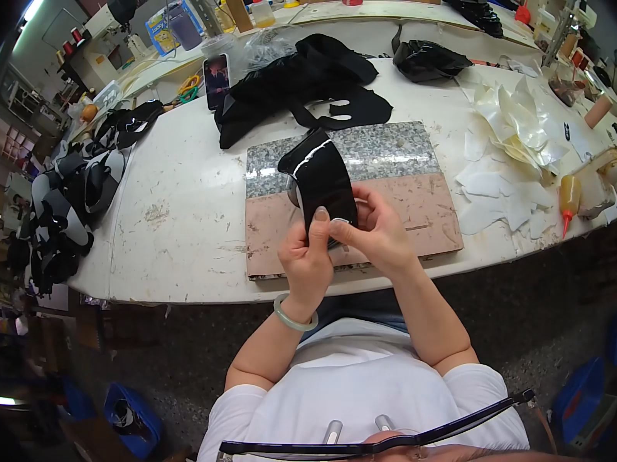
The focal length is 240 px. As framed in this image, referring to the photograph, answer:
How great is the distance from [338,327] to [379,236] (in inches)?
9.66

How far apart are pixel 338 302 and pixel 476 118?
0.556 meters

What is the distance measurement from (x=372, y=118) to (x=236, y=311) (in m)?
1.091

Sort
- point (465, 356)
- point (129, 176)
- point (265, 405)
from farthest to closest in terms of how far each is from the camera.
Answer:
1. point (129, 176)
2. point (465, 356)
3. point (265, 405)

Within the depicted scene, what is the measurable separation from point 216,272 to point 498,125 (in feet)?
2.278

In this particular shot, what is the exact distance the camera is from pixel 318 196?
0.267 metres

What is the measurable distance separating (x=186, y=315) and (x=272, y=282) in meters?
1.061

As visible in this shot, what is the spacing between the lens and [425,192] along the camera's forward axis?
15.18 inches

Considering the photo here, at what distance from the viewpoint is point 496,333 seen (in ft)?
2.787

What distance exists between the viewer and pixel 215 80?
20.54 inches

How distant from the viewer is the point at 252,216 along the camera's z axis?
17.01 inches

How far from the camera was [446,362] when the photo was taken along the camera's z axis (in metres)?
0.274

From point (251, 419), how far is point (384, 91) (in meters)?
0.679

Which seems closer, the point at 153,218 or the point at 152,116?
the point at 153,218

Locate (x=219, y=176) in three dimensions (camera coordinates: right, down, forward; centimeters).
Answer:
(-20.3, -12.4, 50.4)

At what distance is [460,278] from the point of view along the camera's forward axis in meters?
1.004

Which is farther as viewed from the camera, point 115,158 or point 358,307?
point 115,158

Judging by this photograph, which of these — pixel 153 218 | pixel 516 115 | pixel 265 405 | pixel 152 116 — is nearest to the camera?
pixel 265 405

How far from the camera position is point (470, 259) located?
1.187 feet

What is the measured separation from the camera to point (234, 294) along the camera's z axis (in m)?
0.424

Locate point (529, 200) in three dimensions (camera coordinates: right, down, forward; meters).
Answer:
(0.476, -0.067, 0.346)

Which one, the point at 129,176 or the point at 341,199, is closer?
the point at 341,199

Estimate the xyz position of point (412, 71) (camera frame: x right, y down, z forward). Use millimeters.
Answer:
(260, -408, 463)
